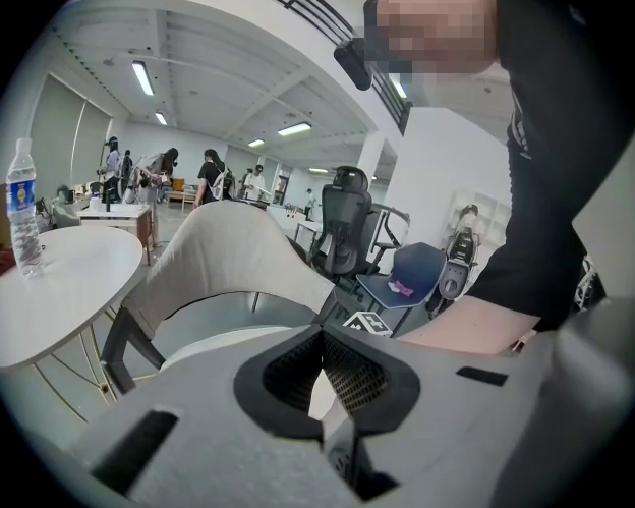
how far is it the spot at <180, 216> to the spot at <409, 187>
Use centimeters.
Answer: approx. 522.9 centimeters
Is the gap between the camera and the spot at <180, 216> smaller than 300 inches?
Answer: yes
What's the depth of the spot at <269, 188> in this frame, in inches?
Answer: approx. 195.5 inches
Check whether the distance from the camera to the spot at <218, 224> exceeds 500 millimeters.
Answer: no
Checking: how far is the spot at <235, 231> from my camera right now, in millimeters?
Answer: approx. 400 millimeters
